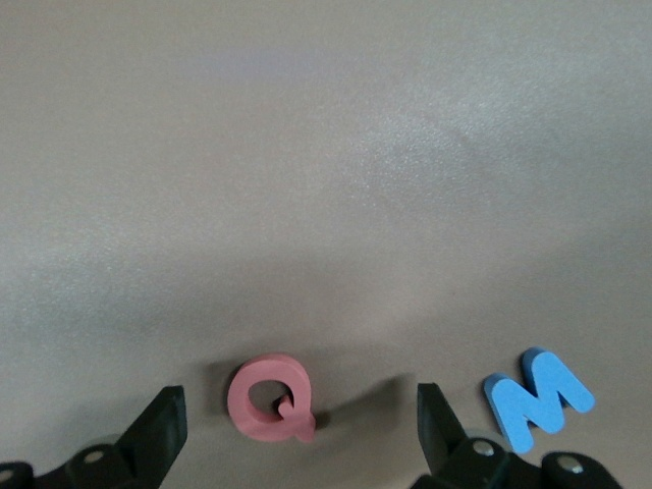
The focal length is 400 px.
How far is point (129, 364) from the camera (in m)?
0.155
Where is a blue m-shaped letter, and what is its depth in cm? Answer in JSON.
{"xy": [551, 381], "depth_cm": 15.6}
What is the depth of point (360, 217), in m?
0.156
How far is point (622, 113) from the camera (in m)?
0.159
